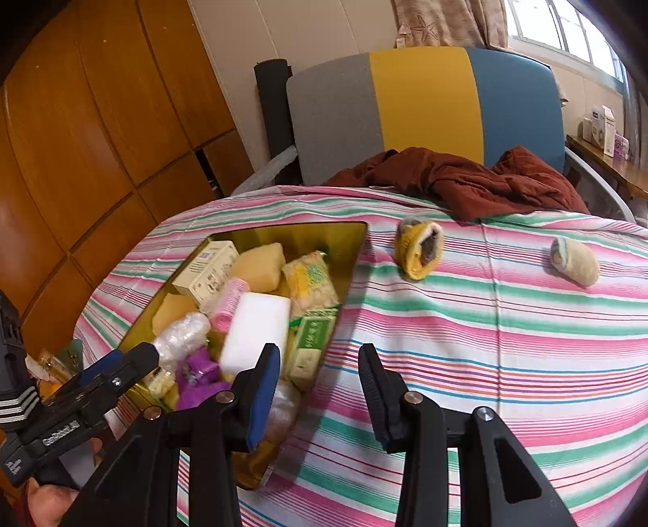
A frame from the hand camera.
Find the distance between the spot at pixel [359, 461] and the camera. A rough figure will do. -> Approx. 0.15 metres.
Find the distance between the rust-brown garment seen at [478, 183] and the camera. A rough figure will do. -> Approx. 0.30 metres.
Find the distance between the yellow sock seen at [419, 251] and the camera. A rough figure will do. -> Approx. 0.24 metres.
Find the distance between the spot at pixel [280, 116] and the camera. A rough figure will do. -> Approx. 0.97 metres.
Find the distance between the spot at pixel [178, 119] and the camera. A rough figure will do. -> Approx. 0.88 metres.
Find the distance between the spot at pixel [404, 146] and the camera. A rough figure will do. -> Approx. 0.78 metres.
